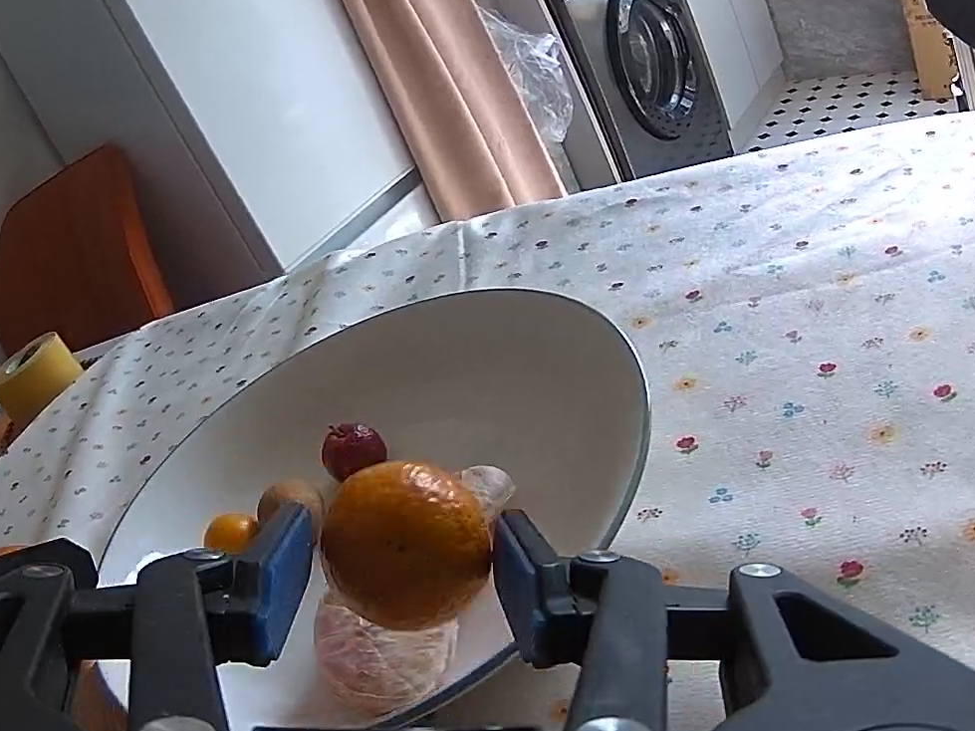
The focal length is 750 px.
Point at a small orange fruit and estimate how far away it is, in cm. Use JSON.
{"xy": [405, 542], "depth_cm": 12.7}
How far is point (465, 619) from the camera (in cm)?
19.7
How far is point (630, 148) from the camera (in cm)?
159.0
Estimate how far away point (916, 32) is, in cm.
161.4
